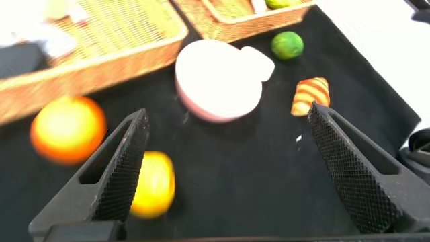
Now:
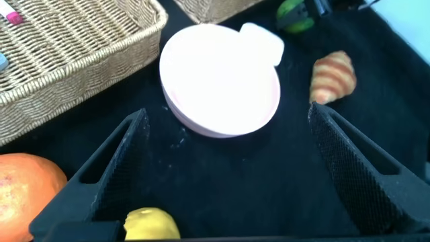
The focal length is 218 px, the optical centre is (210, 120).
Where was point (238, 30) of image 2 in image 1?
[239, 49]
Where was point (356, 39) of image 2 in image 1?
[339, 71]
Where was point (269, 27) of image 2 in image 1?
[265, 52]
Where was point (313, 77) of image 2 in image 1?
[296, 93]
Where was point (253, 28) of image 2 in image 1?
[251, 50]
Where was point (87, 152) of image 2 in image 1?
[116, 117]
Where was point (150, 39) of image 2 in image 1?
[172, 47]
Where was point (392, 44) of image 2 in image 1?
[371, 79]
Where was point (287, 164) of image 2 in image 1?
[265, 154]
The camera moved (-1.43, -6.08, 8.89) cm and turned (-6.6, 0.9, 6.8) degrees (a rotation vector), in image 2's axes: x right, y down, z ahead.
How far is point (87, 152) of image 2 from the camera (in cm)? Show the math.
In image 1: (116, 117)
Lens distortion: small
With the camera's turn undone = (116, 117) rotated by (6.6, -0.9, -6.8) degrees = (110, 103)
Disparity in y = 103 − 152 = -49 px
Pixels from centre = 103 − 120 = -17 px
Depth = (focal length × move down − pixels from centre × move ahead) ÷ disparity = (218 × (-6.08) − (-17) × 8.89) ÷ (-49) = (-1325.44 − (-151.13)) ÷ (-49) = -1174.31 ÷ (-49) = 24.0 cm
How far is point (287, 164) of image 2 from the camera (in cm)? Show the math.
In image 1: (265, 154)
Lens distortion: small
With the camera's turn undone = (265, 154) rotated by (6.6, -0.9, -6.8) degrees = (263, 122)
Disparity in y = 122 − 164 = -42 px
Pixels from centre = 122 − 120 = 2 px
Depth = (focal length × move down − pixels from centre × move ahead) ÷ disparity = (218 × (-6.08) − 2 × 8.89) ÷ (-42) = (-1325.44 − 17.78) ÷ (-42) = -1343.22 ÷ (-42) = 32.0 cm
